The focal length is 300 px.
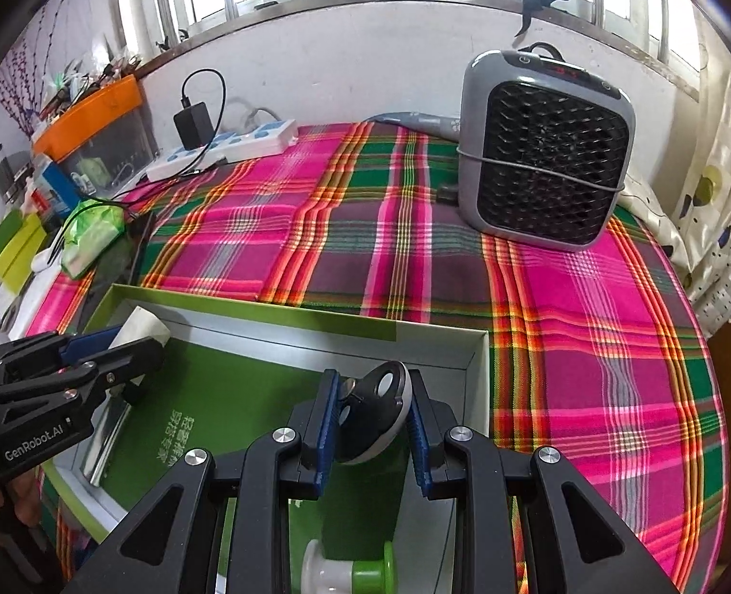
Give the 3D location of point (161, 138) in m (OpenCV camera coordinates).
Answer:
(-0.437, -0.343, 0.451)

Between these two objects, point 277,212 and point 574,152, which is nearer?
point 574,152

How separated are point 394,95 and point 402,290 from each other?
337mm

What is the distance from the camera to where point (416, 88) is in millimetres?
336

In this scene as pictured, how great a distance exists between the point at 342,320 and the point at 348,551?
0.332 feet

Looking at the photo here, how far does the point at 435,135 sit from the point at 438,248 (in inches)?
8.44

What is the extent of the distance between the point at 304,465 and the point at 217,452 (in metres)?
0.081

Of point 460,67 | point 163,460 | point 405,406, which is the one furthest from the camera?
point 460,67

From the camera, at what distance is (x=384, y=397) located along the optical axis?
0.095 metres

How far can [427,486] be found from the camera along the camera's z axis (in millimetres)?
63

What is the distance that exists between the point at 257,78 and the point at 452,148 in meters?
0.332

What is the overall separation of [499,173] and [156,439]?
9.92 inches

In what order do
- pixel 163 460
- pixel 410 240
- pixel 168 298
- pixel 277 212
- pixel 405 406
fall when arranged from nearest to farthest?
pixel 405 406 → pixel 163 460 → pixel 168 298 → pixel 410 240 → pixel 277 212

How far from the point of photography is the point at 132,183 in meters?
0.396

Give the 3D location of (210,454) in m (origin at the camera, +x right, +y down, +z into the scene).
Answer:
(-0.042, 0.042, 0.063)

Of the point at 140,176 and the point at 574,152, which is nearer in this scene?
the point at 574,152

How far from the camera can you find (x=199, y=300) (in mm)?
139

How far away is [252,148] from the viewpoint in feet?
1.055

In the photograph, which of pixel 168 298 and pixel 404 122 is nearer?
pixel 168 298

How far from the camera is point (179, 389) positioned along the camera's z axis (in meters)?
0.139

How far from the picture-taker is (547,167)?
138 millimetres

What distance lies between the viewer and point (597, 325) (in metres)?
0.143

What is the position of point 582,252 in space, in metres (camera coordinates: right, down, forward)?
(0.171, -0.036, 0.185)
